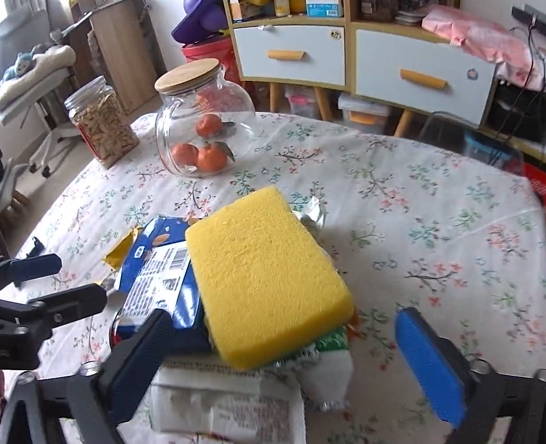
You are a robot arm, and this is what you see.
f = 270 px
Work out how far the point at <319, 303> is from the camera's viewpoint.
approximately 98 millimeters
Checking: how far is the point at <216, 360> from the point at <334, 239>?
approximately 160 millimeters
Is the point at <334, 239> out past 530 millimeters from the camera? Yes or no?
no
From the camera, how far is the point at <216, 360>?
approximately 137 millimeters
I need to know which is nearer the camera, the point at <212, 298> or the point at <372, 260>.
the point at <212, 298>
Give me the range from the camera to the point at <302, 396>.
approximately 133 millimeters
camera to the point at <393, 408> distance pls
approximately 151 millimeters
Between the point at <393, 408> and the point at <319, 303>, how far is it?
approximately 138 millimeters
